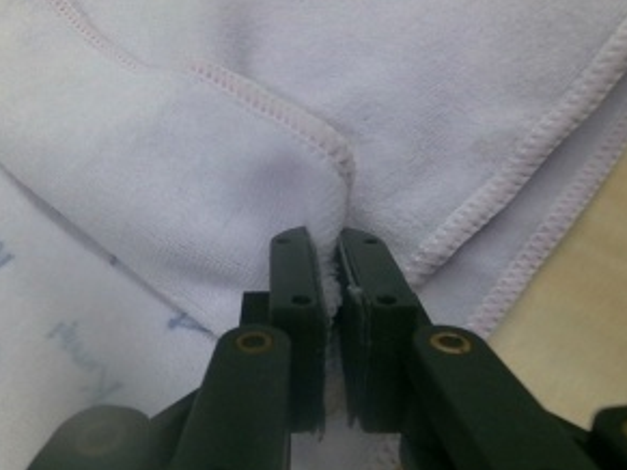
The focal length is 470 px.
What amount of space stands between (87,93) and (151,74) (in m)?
0.024

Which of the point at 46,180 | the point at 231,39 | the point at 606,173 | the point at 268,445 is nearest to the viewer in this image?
the point at 268,445

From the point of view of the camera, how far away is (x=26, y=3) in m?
0.176

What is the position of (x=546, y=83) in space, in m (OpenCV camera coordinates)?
(0.062, -0.041, 0.130)

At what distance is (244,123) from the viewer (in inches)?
5.23

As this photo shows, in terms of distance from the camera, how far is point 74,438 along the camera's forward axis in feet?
0.176

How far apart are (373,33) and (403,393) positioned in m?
0.118

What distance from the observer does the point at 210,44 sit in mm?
162

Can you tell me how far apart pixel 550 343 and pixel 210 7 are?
0.152 metres

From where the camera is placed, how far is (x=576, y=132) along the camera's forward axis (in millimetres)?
125

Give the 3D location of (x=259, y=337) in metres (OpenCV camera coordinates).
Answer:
(-0.008, 0.016, 0.071)

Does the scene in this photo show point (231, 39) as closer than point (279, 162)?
No

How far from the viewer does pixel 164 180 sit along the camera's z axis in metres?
0.127

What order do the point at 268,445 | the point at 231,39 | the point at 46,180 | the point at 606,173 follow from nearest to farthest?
the point at 268,445 < the point at 606,173 < the point at 46,180 < the point at 231,39

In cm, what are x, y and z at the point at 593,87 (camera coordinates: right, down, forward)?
(7.2, -3.8, 12.5)

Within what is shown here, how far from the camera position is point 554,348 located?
107 millimetres

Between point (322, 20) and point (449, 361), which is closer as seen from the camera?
point (449, 361)

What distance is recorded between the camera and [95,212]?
0.129m

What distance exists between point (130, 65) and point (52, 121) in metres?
0.033

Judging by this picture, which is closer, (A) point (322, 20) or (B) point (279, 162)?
(B) point (279, 162)

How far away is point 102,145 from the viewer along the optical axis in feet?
0.450

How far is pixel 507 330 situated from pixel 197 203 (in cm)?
7.9

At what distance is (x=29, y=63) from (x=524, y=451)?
0.190 meters
